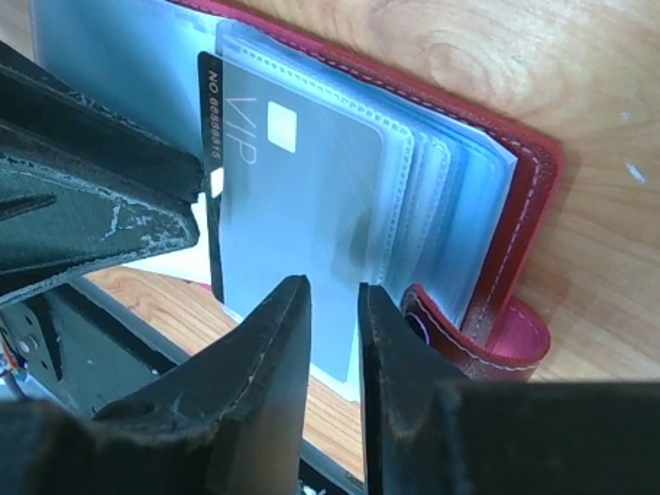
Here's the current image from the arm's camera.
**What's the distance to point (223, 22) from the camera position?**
14.4 cm

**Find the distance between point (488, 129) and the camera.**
11.9 cm

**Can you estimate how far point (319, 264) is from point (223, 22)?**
6.2 cm

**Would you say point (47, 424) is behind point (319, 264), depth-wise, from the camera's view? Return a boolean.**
false

